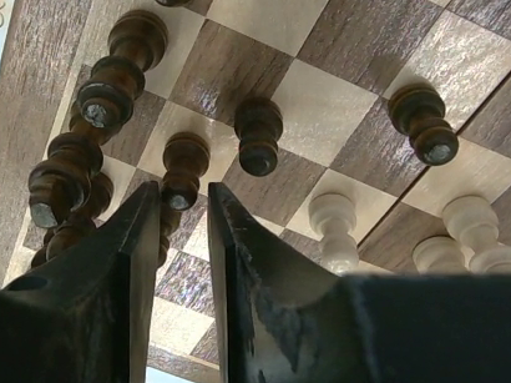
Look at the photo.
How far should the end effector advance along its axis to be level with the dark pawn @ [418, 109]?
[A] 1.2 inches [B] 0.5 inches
B
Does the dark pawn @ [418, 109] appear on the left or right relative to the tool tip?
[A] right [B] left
A
